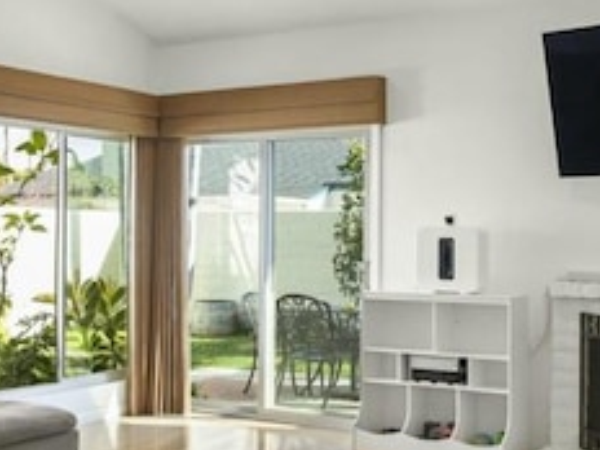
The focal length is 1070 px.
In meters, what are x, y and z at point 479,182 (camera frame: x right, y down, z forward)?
(1.05, -0.25, 6.26)

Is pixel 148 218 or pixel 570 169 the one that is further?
pixel 148 218

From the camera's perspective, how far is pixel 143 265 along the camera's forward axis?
7.32m

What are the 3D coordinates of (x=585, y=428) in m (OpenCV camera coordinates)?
(1.52, 1.08, 5.68)

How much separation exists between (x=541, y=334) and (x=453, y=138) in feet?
4.16

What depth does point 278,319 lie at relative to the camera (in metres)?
7.21

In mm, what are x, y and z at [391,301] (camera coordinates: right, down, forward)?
(543, 453, 6308)

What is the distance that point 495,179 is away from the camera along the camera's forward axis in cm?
621

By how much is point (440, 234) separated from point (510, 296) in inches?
20.5

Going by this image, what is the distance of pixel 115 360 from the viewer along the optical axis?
719 cm

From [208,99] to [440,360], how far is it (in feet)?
7.96

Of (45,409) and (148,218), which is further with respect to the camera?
(148,218)

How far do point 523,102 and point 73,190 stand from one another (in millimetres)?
2907

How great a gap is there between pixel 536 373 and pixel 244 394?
2211 millimetres

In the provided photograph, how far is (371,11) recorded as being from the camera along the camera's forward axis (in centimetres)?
656

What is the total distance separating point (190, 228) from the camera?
24.5 feet

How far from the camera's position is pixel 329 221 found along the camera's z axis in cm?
697

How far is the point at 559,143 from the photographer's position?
570cm

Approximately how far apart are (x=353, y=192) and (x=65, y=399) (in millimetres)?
2259

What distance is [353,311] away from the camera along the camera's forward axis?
6865mm
